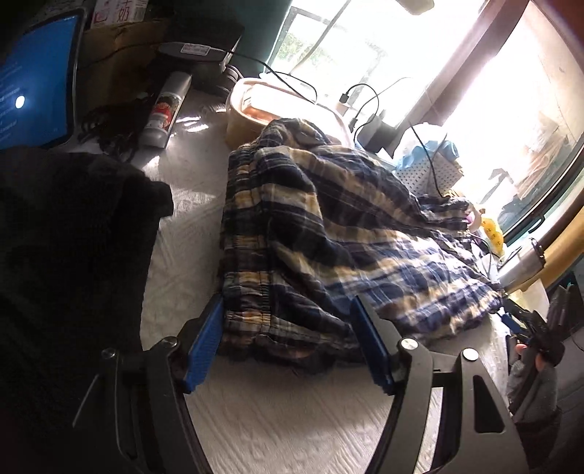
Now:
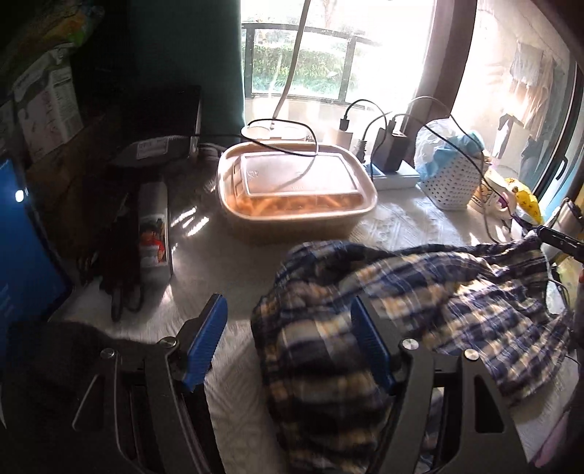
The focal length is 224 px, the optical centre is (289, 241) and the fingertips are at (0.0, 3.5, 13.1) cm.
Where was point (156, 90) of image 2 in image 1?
[210, 17]
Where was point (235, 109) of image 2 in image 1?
[262, 56]
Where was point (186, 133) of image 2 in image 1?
[224, 49]
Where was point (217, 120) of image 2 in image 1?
[244, 59]
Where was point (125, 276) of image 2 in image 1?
[127, 131]
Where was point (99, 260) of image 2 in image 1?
[102, 125]
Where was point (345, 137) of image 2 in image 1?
[341, 108]
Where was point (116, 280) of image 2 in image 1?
[116, 135]
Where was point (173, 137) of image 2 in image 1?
[214, 48]
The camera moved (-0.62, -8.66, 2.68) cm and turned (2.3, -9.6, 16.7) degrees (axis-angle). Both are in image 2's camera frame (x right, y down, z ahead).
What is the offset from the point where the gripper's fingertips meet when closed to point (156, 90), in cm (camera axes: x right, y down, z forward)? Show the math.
Same point in image 1: (210, 17)
Lens distortion: too large to triangulate
Depth ≈ 18.2 cm
Right of the camera ≈ -15.5 cm
Down from the camera ≈ -17.6 cm
Offset = (right, down, depth) − fingertips = (-15.5, -17.6, 18.2) − (0.0, 3.5, 13.1) = (-15.5, -21.1, 5.1) cm
Between the fingers? no
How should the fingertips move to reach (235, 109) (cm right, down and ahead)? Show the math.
Same point in image 1: (262, 56)
Lens distortion: too large to triangulate
Depth ≈ 25.2 cm
Right of the camera ≈ -7.1 cm
Down from the camera ≈ -17.4 cm
Offset = (right, down, depth) − fingertips = (-7.1, -17.4, 25.2) − (0.0, 3.5, 13.1) = (-7.1, -20.9, 12.1) cm
Between the fingers? no
